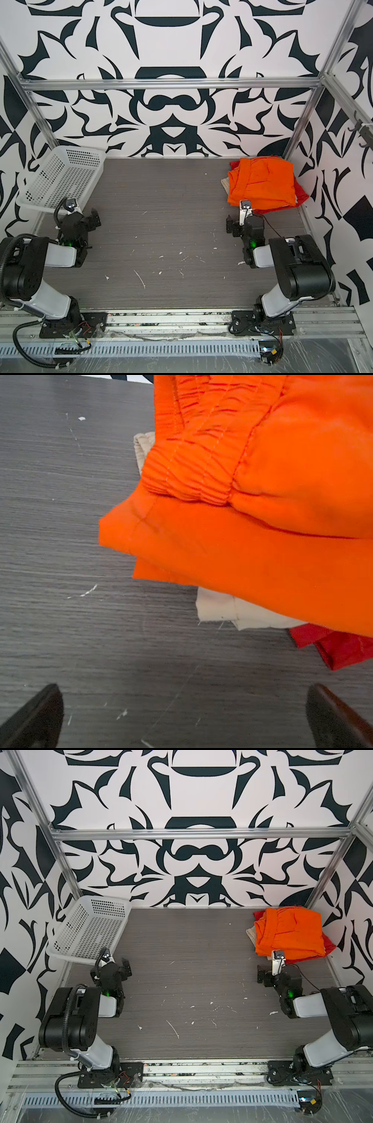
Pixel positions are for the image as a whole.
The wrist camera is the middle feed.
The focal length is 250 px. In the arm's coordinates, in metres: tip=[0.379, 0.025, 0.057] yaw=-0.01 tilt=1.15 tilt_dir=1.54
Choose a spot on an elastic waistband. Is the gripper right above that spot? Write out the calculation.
Elastic waistband: at (192, 454)
Where the gripper would land: (179, 716)
Offset right in the image ≈ 0.002 m
Offset up in the image ≈ 0.092 m
Image right, in the arm's axes = (cos(yaw), sin(yaw)) = (cos(-0.01), sin(-0.01)) = (1.000, -0.010)
Image up, in the arm's axes = (-sin(yaw), cos(yaw)) = (0.010, 1.000)
Move = offset right × image right + offset up × image up = 0.002 × (1.000, -0.010) + 0.092 × (0.010, 1.000) = (0.003, 0.092) m
New position = tip + move = (0.379, 0.025) + (0.003, 0.092) = (0.382, 0.117) m
Length of the move = √(0.003² + 0.092²) = 0.092 m
Lined up (within 0.02 m)? 0.092 ≥ 0.02, so no
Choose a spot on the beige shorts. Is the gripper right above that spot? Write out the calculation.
Beige shorts: at (231, 609)
Where the gripper would land: (179, 716)
Offset right in the image ≈ 0.026 m
Offset up in the image ≈ 0.040 m
Image right, in the arm's axes = (cos(yaw), sin(yaw)) = (cos(-0.01), sin(-0.01)) = (1.000, -0.010)
Image up, in the arm's axes = (-sin(yaw), cos(yaw)) = (0.010, 1.000)
Move = offset right × image right + offset up × image up = 0.026 × (1.000, -0.010) + 0.040 × (0.010, 1.000) = (0.026, 0.040) m
New position = tip + move = (0.379, 0.025) + (0.026, 0.040) = (0.405, 0.065) m
Length of the move = √(0.026² + 0.040²) = 0.048 m
Lined up (within 0.02 m)? 0.048 ≥ 0.02, so no
